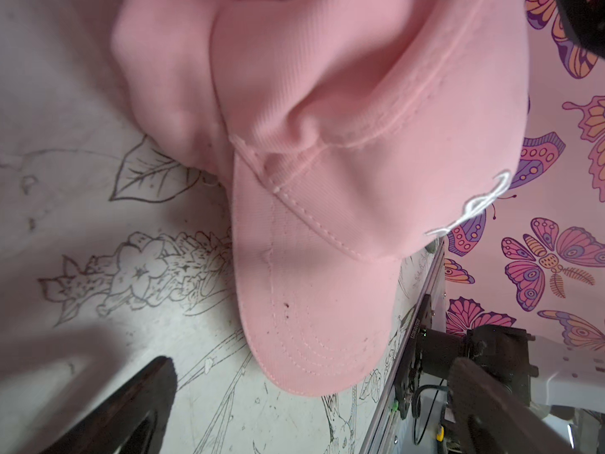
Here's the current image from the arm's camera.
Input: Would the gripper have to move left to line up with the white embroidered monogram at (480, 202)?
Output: no
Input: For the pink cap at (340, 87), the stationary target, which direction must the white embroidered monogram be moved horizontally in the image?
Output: left
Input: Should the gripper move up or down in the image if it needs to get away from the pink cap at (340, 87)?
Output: down
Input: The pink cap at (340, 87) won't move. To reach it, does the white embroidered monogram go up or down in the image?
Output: up
